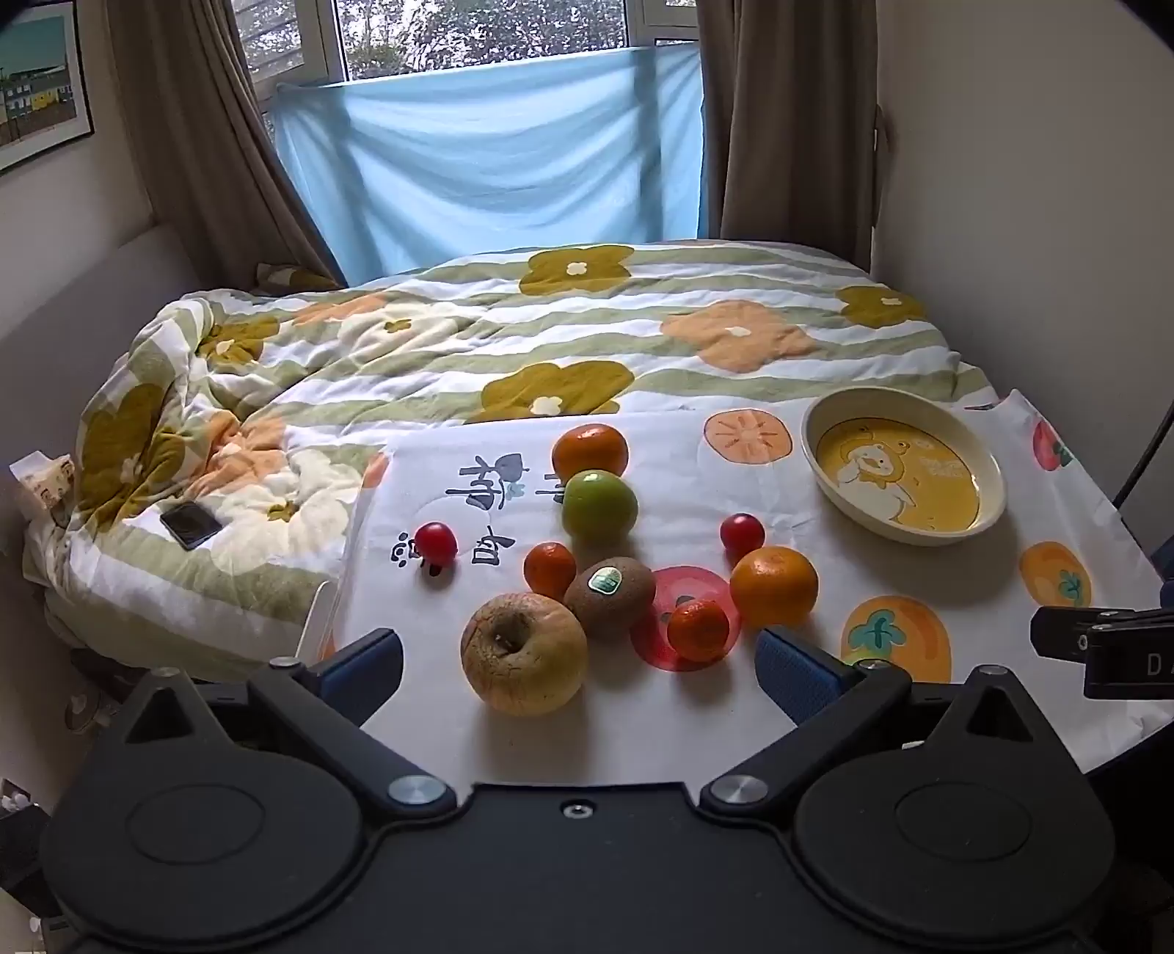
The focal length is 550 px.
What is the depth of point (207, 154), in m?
1.12
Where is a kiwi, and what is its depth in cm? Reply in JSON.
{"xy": [611, 596], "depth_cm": 33.9}
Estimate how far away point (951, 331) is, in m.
1.11
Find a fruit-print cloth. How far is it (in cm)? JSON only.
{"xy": [661, 720], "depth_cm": 31.4}
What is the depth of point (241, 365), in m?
1.03
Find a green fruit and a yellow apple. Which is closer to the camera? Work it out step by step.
Green fruit: at (599, 505), depth ≈ 39.1 cm
Yellow apple: at (523, 655), depth ≈ 29.1 cm
Compare the depths: 29.1 < 39.1
Closer to the camera: yellow apple
